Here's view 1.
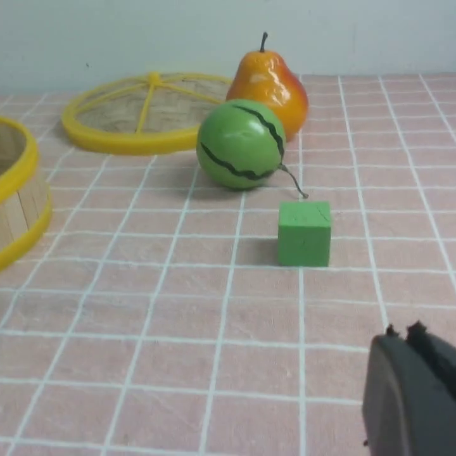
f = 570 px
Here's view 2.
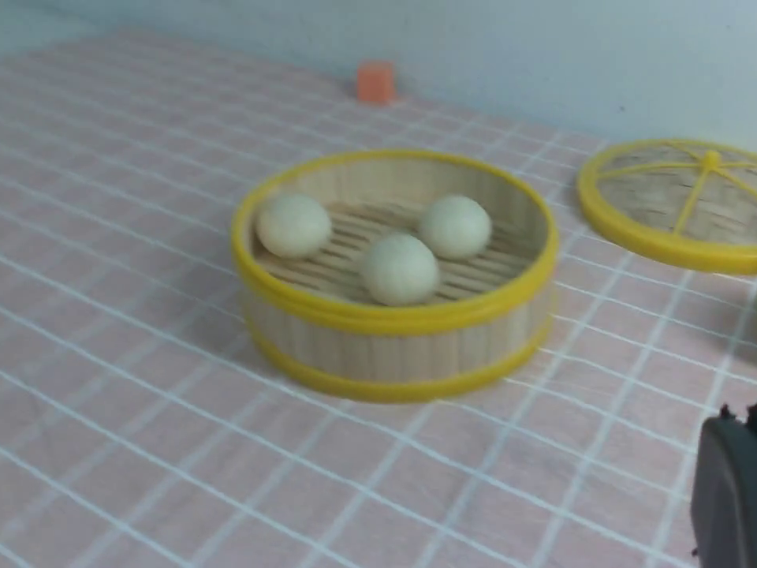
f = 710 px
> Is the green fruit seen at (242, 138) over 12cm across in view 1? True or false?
false
